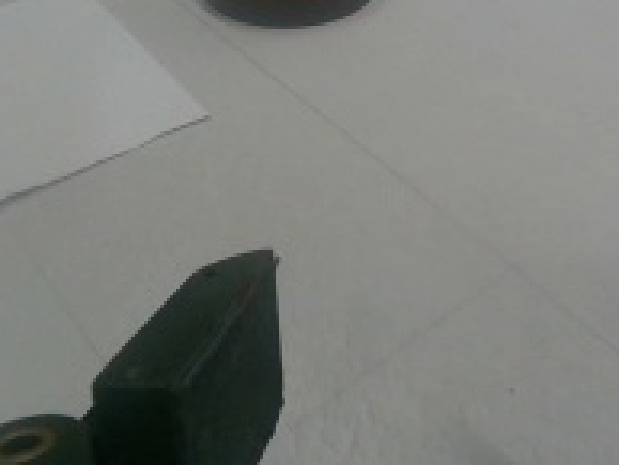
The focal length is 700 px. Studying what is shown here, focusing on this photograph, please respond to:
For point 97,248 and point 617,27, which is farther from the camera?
point 617,27

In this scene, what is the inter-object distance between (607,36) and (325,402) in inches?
6.99

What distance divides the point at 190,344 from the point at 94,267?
11.8 cm

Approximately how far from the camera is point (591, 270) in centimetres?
17.1

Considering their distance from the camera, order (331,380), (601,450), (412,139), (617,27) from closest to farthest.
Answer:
(601,450) < (331,380) < (412,139) < (617,27)

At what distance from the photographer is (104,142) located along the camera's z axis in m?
0.223

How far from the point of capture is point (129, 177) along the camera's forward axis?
21.1cm

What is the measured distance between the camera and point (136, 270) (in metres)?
0.186

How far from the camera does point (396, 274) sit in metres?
0.177

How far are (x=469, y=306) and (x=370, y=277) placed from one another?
0.087 feet

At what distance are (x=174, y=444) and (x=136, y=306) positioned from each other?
0.111 meters

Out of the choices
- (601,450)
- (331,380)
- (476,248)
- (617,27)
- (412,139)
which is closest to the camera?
(601,450)

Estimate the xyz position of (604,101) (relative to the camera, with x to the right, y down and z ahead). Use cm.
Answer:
(9.7, -4.4, 21.8)

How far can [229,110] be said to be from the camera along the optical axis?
229 mm

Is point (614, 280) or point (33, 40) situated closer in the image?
point (614, 280)

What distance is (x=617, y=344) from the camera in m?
0.154

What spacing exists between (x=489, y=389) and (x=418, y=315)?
0.085 feet

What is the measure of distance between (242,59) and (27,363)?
0.413 ft

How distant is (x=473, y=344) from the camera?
159 millimetres

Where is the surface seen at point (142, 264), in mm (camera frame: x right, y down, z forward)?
(-41, 8, 187)

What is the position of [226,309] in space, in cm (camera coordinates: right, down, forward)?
(-0.9, 0.9, 8.5)

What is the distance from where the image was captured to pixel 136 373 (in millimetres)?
73

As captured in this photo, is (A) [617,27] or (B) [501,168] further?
(A) [617,27]
